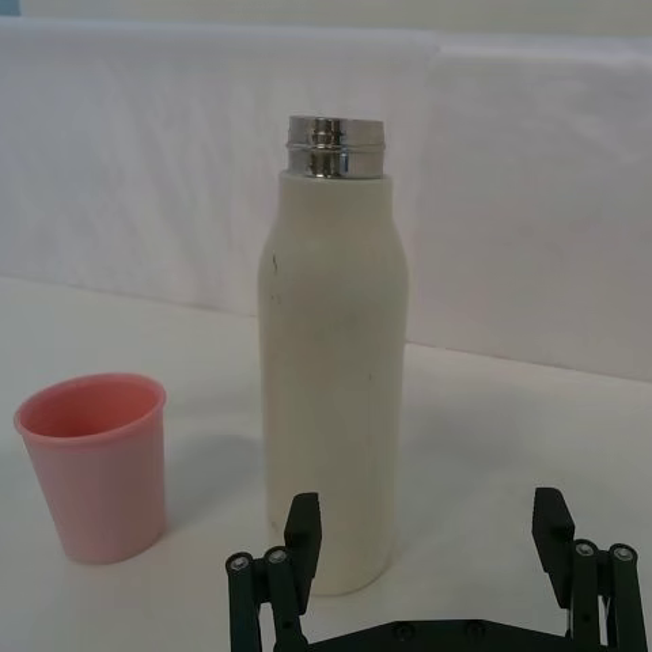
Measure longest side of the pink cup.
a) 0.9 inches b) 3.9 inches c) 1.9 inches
b

